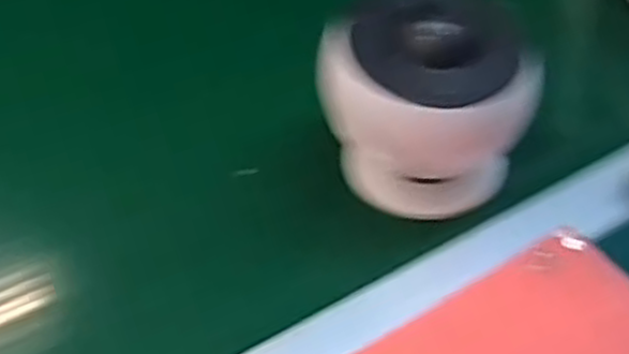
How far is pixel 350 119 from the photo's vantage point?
46.9 centimetres

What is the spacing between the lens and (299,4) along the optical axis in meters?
1.48

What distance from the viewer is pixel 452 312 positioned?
18.69 inches

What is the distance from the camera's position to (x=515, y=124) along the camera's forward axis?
46.4 centimetres

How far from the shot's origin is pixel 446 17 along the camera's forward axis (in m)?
0.45

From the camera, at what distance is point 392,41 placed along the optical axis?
440 millimetres

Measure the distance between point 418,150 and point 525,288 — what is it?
0.10m

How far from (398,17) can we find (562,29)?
0.85m

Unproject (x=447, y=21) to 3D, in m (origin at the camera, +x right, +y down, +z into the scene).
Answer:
(0.073, -0.085, 0.449)

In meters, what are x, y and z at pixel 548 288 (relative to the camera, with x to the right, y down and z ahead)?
(0.127, 0.060, 0.447)

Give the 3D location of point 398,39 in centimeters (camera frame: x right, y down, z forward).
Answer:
(4.5, -7.4, 44.0)

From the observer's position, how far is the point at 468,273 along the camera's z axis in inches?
20.83

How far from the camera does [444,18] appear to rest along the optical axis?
45.1cm

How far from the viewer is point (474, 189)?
49.2cm
